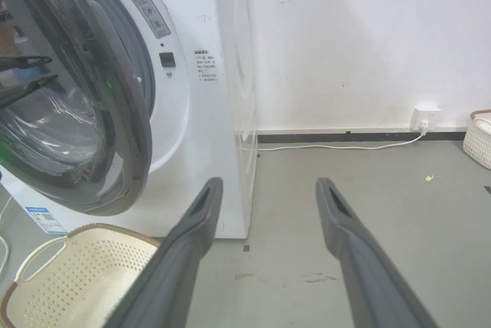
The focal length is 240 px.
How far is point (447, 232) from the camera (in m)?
0.667
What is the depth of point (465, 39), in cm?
80.3
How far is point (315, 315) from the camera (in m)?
0.516
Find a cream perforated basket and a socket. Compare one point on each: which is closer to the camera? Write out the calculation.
Cream perforated basket: at (58, 304), depth ≈ 50.7 cm
Socket: at (426, 112), depth ≈ 94.2 cm
Compare the depths: 50.7 < 94.2
Closer to the camera: cream perforated basket
